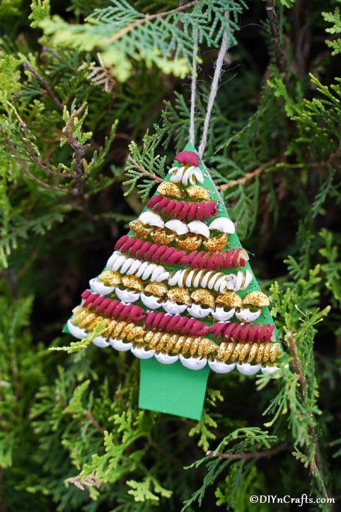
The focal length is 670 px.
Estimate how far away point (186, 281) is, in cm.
37.0
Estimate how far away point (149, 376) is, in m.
0.395
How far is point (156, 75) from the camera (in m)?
0.482
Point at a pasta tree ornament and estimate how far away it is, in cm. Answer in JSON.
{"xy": [181, 295], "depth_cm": 37.1}
